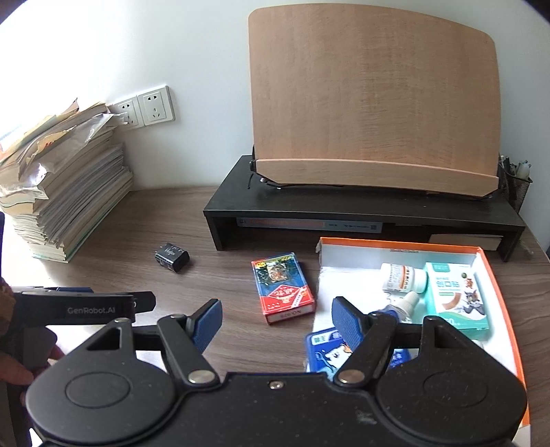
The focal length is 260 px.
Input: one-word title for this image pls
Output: Desktop
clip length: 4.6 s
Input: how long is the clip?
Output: The clip is 4.6 s long.
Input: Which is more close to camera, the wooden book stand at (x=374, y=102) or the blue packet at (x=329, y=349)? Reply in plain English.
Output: The blue packet, it seems.
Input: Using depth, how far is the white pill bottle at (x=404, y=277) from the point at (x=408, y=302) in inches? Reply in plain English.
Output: Roughly 1.4 inches in a straight line.
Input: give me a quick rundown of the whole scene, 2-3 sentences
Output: A wooden tabletop against a pale wall holds a black riser with a tan wooden board standing on it, plus a tall stack of papers on the left. A red and blue box and a small black item sit on the table, next to an orange-rimmed white tray holding boxes and small white containers. Black gripper parts fill the bottom edge, and a hand is partly visible at the left.
